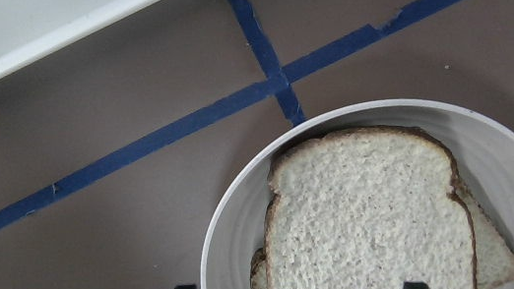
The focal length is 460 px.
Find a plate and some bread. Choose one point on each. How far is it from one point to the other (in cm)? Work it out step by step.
Plate: pixel (509, 178), depth: about 24.0 cm
Bread: pixel (366, 217), depth: about 22.5 cm
Offset across the image: about 8.0 cm
Depth offset = 24.0 - 22.5 = 1.5 cm
Total distance = sqrt(offset across the image^2 + depth offset^2) = sqrt(8.0^2 + 1.5^2) = 8.1 cm
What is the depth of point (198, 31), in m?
0.232
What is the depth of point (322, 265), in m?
0.234
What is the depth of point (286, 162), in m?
0.229
